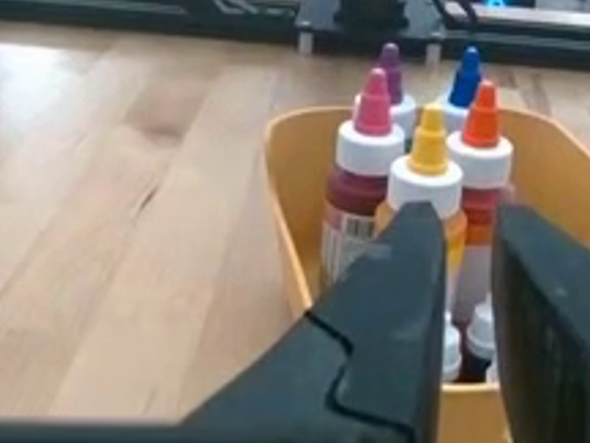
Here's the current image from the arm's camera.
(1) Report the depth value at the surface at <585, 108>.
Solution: around 66.2 cm
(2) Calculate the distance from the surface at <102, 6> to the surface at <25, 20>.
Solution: around 6.8 cm
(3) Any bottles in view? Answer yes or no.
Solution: yes
